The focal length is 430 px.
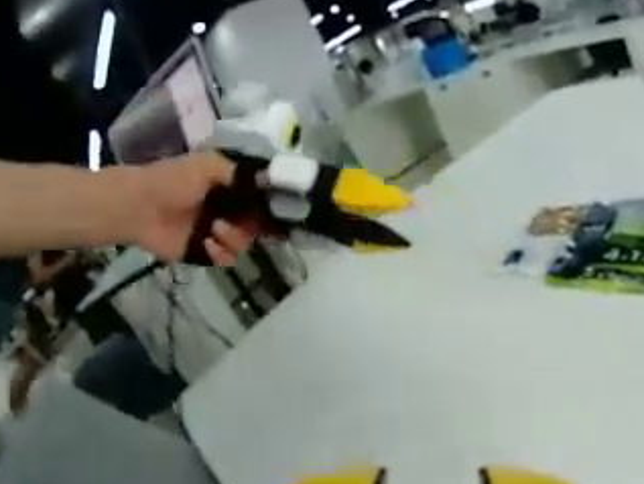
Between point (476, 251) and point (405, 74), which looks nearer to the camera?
point (476, 251)

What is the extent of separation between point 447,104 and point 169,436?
2.89 meters

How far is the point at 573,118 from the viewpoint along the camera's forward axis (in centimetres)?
73.0

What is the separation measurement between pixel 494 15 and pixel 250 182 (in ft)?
18.37

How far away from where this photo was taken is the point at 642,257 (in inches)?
11.11

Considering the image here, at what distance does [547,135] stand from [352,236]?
59.9cm

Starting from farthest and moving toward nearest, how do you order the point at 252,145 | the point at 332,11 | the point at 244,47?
the point at 332,11, the point at 244,47, the point at 252,145

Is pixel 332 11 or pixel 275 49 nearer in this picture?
pixel 275 49

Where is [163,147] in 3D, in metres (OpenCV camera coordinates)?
(-0.306, -0.178, 0.756)

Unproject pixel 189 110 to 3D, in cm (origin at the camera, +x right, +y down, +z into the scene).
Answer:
(-23.7, -22.3, 69.0)

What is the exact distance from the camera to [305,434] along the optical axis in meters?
0.34

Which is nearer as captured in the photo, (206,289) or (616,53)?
(206,289)

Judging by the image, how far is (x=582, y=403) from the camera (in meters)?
0.21

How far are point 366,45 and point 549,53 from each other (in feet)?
10.07

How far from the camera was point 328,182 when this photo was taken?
280mm

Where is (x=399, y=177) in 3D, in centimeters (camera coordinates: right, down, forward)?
(67.9, -58.0, 376.5)

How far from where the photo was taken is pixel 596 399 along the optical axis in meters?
0.21

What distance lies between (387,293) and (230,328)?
61.06 inches

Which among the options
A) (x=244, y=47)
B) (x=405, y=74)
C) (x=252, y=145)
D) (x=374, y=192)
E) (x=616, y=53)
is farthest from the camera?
(x=244, y=47)

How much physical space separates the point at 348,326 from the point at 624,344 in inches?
11.39

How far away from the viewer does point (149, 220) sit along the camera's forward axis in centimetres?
30.4

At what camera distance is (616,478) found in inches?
6.10

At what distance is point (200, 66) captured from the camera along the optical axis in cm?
65.2
